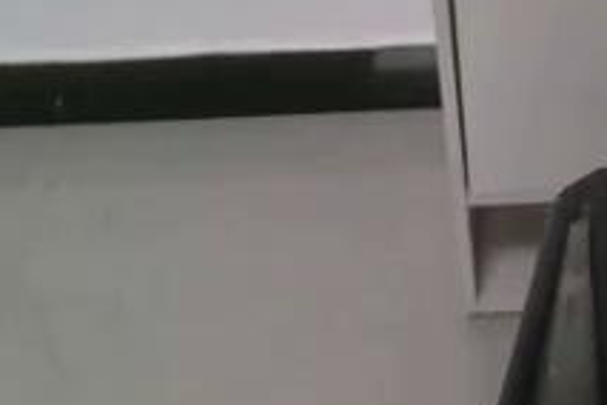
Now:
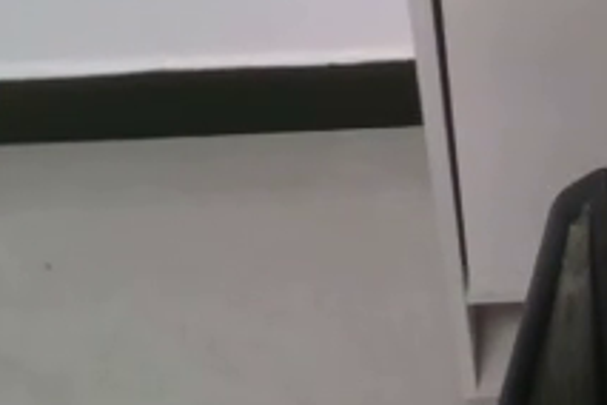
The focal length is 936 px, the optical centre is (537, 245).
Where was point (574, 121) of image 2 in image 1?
[551, 27]
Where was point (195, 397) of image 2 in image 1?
[236, 318]
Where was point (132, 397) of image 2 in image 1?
[182, 318]
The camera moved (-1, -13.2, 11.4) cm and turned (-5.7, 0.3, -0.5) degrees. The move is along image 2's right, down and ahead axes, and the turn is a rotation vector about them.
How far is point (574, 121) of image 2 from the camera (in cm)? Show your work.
Match in image 1: (551, 27)
Lens distortion: small
With the camera's turn undone = (551, 27) rotated by (5.7, -0.3, 0.5) degrees = (549, -74)
Shift in y = -74 - 121 = -195 px
Pixels from centre = -74 - 245 = -319 px
Depth = (focal length · move down - pixels from centre · move ahead) / shift = (936 · (-13.2) - (-319) · 11.4) / (-195) = (-12355.2 - (-3636.6)) / (-195) = -8718.6 / (-195) = 44.7 cm
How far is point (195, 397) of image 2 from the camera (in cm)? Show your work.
Match in image 1: (236, 318)
Lens distortion: small
With the camera's turn undone = (236, 318) rotated by (5.7, -0.3, 0.5) degrees = (231, 222)
Shift in y = 222 - 397 = -175 px
Pixels from centre = 222 - 245 = -23 px
Depth = (focal length · move down - pixels from centre · move ahead) / shift = (936 · (-13.2) - (-23) · 11.4) / (-175) = (-12355.2 - (-262.2)) / (-175) = -12093 / (-175) = 69.1 cm
